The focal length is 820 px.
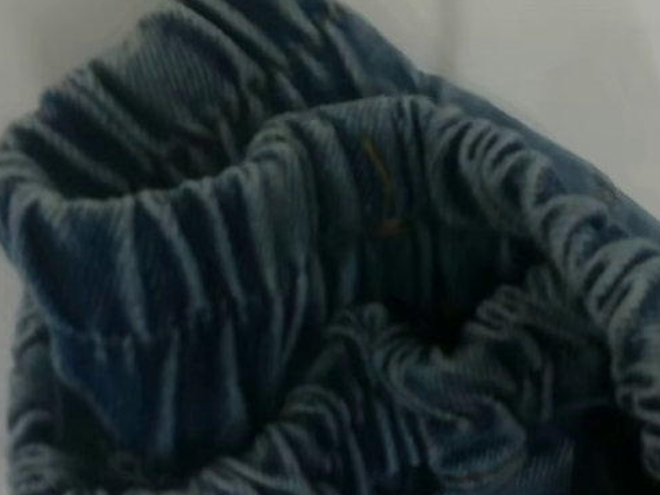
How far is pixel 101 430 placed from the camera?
12.4 centimetres

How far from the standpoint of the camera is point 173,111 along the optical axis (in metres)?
0.136

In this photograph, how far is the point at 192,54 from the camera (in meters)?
0.136

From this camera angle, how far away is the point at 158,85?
135mm

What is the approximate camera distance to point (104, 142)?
133mm

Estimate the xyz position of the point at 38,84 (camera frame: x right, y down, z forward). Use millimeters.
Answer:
(-50, -28, 146)

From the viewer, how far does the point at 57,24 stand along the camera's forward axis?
146 mm

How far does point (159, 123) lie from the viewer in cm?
13.6

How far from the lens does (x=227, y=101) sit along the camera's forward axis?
138 mm

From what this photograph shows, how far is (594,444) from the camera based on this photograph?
11.7 cm
